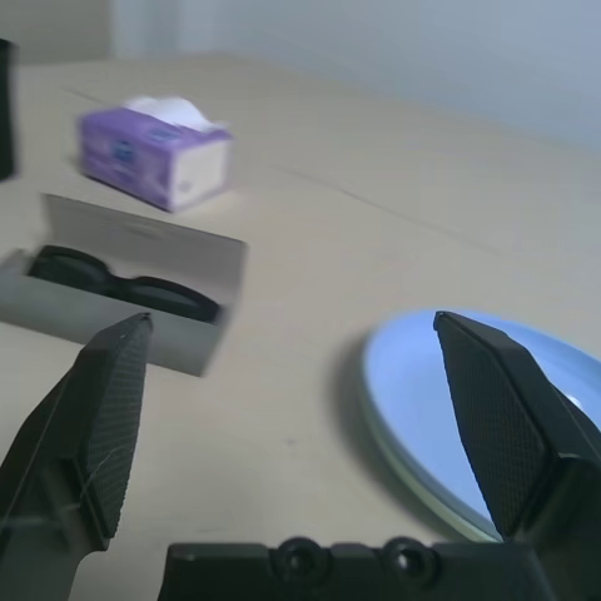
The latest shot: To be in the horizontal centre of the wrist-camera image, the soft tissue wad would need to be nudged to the right.
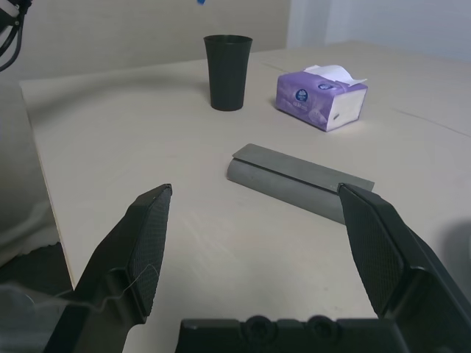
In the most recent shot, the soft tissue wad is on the right.
